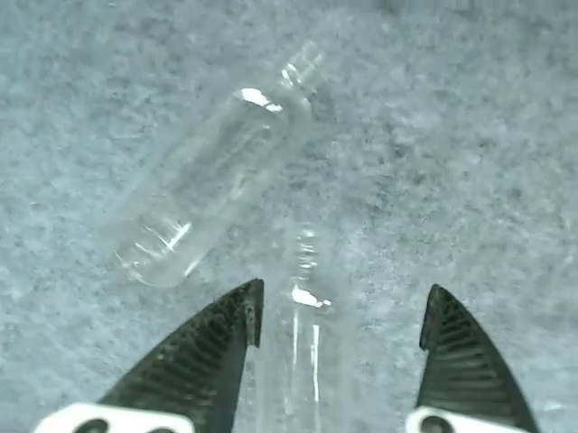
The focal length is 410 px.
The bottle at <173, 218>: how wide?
43 millimetres.
